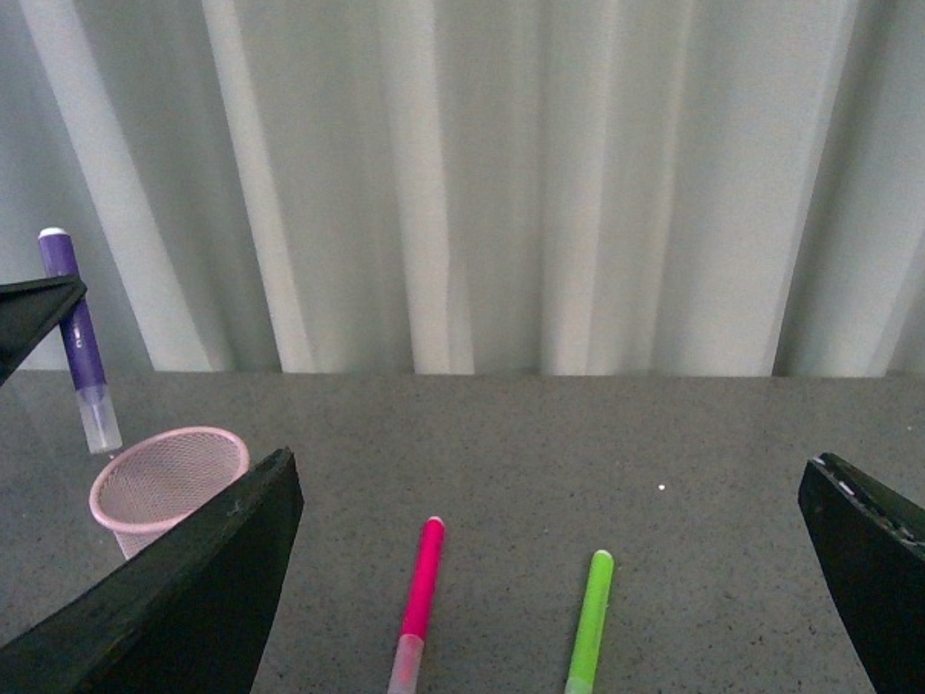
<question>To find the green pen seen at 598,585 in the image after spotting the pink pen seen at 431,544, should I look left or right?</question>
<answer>Right.</answer>
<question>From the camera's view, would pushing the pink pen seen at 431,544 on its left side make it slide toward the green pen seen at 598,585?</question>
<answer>Yes.</answer>
